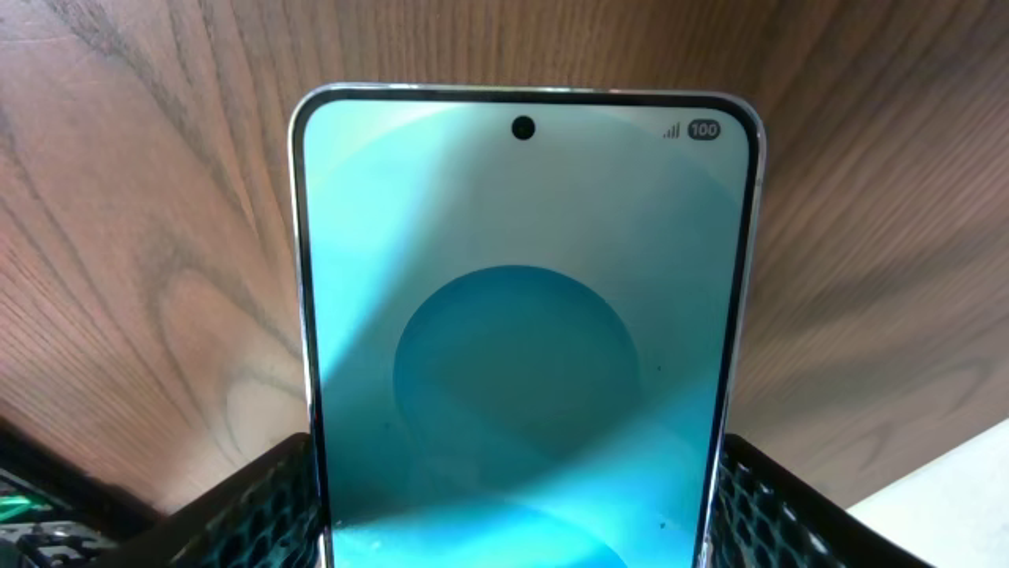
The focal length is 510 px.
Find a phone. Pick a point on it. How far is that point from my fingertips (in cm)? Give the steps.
Where the fingertips would meet: at (503, 466), depth ≈ 9.5 cm
Phone: at (524, 218), depth ≈ 7.4 cm
Forward = object depth - fingertip depth = 7.4 - 9.5 = -2.1 cm
Right of the fingertips ≈ 0.3 cm
Down from the fingertips ≈ -4.3 cm
Total distance = √(forward² + right² + down²) = √((-2.1)² + 0.3² + (-4.3)²) = 4.8 cm
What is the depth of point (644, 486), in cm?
8.8
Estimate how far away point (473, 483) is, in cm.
8.9
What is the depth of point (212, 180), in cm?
18.8
